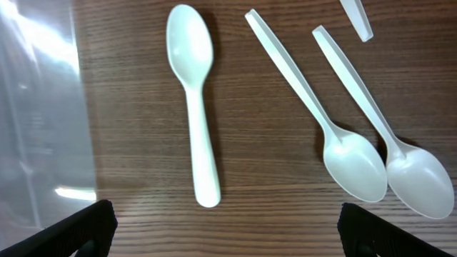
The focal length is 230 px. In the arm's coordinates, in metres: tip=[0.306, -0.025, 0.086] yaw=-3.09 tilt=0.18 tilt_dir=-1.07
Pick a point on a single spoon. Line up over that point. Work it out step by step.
Single spoon: pixel (196, 107)
Where the gripper would land: (236, 138)
Gap right in the picture ≈ -0.030 m
Gap up in the picture ≈ 0.028 m
Picture right, in the arm's axes = (cos(yaw), sin(yaw)) = (cos(-3.09), sin(-3.09)) = (-0.999, -0.052)
Picture up, in the arm's axes = (-sin(yaw), cos(yaw)) = (0.052, -0.999)
Move = gap right * picture right + gap up * picture up = -0.030 * (-0.999, -0.052) + 0.028 * (0.052, -0.999) = (0.031, -0.026) m
Target = tip + move = (0.306, -0.025) + (0.031, -0.026) = (0.337, -0.051) m
Length of the move = sqrt(0.031^2 + (-0.026)^2) = 0.040 m
Lined up already (within 0.02 m)? 0.040 >= 0.02, so no
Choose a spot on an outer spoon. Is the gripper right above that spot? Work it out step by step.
Outer spoon: pixel (418, 181)
Where the gripper would land: (236, 138)
Gap right in the picture ≈ 0.137 m
Gap up in the picture ≈ -0.024 m
Picture right, in the arm's axes = (cos(yaw), sin(yaw)) = (cos(-3.09), sin(-3.09)) = (-0.999, -0.052)
Picture up, in the arm's axes = (-sin(yaw), cos(yaw)) = (0.052, -0.999)
Move = gap right * picture right + gap up * picture up = 0.137 * (-0.999, -0.052) + (-0.024) * (0.052, -0.999) = (-0.138, 0.017) m
Target = tip + move = (0.306, -0.025) + (-0.138, 0.017) = (0.168, -0.008) m
Length of the move = sqrt((-0.138)^2 + 0.017^2) = 0.139 m
Lined up (within 0.02 m)? 0.139 >= 0.02, so no
